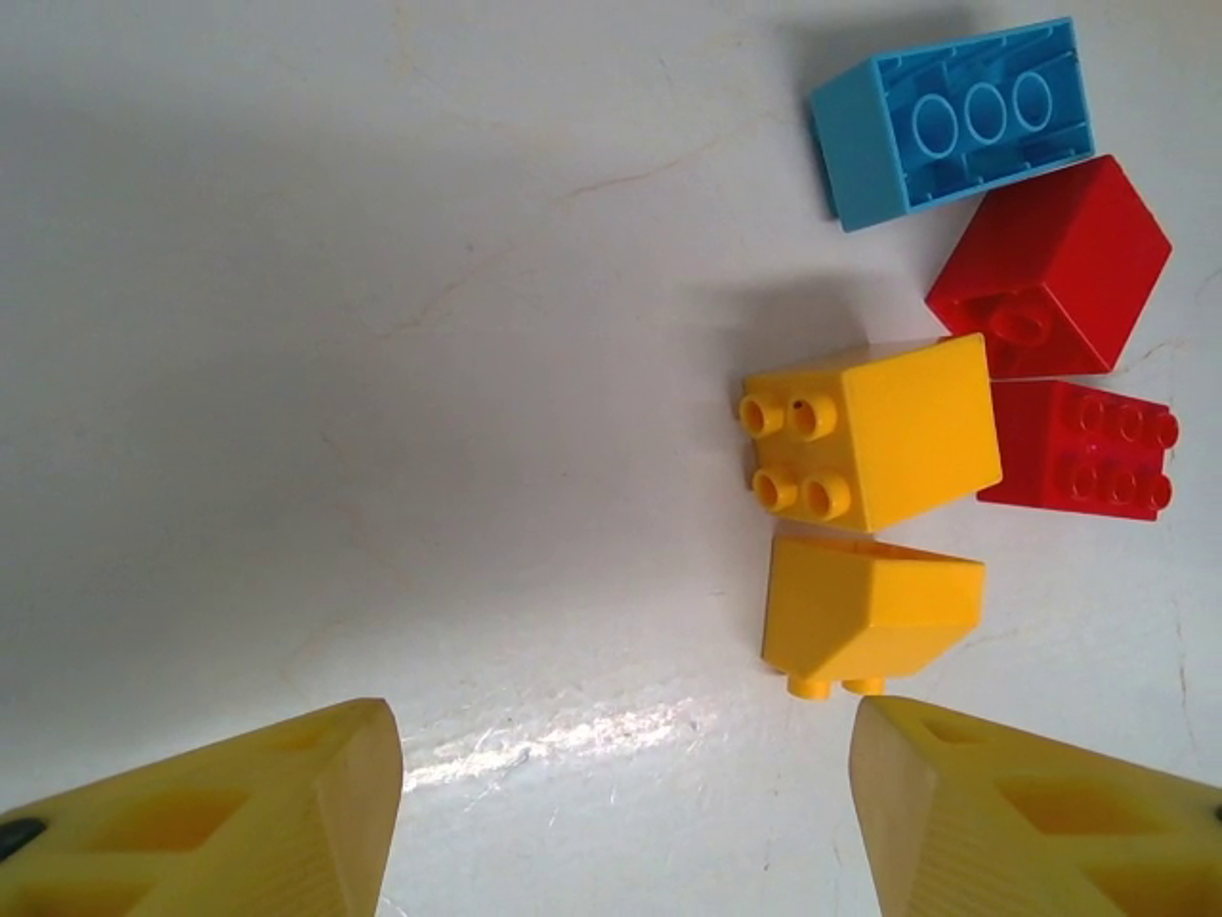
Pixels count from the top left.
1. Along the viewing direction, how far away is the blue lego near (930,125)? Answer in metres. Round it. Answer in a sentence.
The distance between the lens and the blue lego near (930,125) is 0.16 metres.
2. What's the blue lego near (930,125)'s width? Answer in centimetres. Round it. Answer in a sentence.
The breadth of the blue lego near (930,125) is about 3 centimetres.
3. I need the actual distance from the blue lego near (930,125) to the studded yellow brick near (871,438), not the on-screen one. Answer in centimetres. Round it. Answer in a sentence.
From the blue lego near (930,125) to the studded yellow brick near (871,438) it is 7 centimetres.
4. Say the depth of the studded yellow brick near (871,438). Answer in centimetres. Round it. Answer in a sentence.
The studded yellow brick near (871,438) lies at roughly 14 centimetres from the camera.
